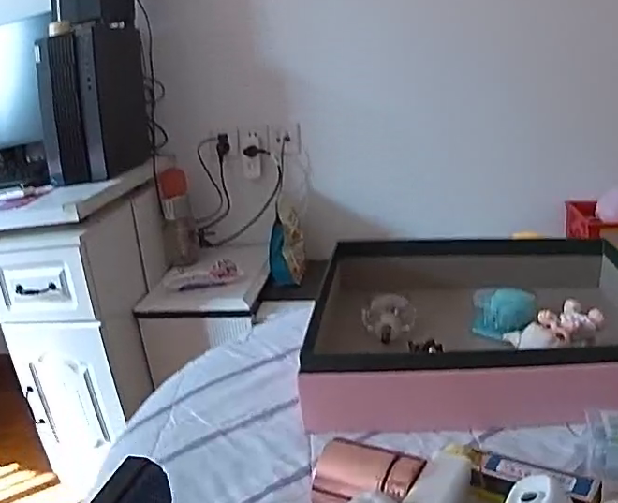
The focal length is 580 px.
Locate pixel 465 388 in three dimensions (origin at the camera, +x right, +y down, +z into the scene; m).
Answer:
(0.099, 0.087, 0.352)

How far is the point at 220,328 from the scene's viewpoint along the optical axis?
1.315m

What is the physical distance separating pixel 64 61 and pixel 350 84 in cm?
74.1

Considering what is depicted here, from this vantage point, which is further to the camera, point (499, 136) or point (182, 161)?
point (182, 161)

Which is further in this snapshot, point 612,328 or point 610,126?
point 610,126

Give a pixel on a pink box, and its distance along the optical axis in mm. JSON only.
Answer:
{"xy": [503, 396], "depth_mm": 350}

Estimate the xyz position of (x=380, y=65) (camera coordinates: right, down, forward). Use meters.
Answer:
(0.178, -0.496, 1.470)

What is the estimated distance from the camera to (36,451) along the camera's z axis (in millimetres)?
1499

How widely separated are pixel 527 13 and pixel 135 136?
1.080m

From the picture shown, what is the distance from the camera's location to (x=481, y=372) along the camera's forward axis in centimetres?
34.7

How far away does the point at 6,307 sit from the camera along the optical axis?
120.6cm

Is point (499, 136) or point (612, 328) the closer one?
point (612, 328)

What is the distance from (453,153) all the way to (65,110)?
1004mm

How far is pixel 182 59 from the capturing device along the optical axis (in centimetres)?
153.3

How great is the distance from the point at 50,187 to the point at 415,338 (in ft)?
3.793

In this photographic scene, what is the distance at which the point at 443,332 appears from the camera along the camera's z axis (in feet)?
1.592

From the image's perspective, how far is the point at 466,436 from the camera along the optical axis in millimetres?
357

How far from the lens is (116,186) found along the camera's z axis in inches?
50.50

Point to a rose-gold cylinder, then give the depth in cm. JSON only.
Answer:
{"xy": [367, 476], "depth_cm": 27.7}
